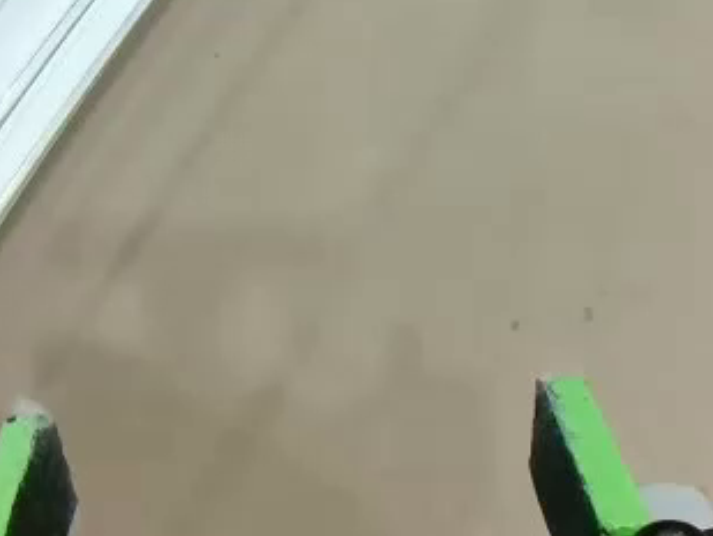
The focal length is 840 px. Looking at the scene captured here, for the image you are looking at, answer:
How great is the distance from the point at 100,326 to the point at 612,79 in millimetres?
181

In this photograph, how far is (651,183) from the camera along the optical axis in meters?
0.259

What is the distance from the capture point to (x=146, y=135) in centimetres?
25.6

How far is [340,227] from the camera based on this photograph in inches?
10.02

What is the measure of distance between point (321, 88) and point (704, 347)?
0.148 m

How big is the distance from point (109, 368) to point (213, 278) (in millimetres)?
43

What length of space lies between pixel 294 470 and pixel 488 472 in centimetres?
5.9

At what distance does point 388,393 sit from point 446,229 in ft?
0.173

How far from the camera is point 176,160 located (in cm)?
25.5

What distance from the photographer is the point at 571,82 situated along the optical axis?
0.261 m

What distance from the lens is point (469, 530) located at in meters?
0.249

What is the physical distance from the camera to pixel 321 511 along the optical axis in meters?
0.249

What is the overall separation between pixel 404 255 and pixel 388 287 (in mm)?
11

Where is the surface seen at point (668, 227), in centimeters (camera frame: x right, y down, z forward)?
(10.0, -1.2, 25.8)

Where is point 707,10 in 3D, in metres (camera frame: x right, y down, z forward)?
(0.122, -0.087, 0.264)

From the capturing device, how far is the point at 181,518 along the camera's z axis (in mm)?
248

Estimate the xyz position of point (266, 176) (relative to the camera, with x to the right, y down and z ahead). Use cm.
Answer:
(-2.8, -2.8, 25.5)

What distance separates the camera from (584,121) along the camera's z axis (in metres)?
0.260
